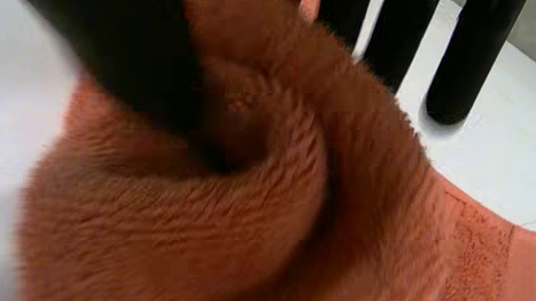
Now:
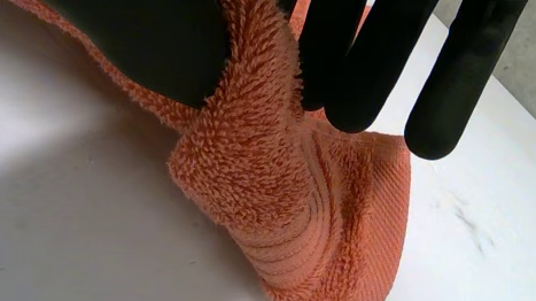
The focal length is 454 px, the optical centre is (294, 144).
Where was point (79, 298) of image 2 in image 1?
out of view
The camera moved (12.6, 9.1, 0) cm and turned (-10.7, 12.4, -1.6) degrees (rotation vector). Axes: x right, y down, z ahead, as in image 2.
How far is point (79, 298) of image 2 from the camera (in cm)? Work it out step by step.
Same point in image 1: out of view, so can't triangulate
Estimated depth ≈ 12.9 cm
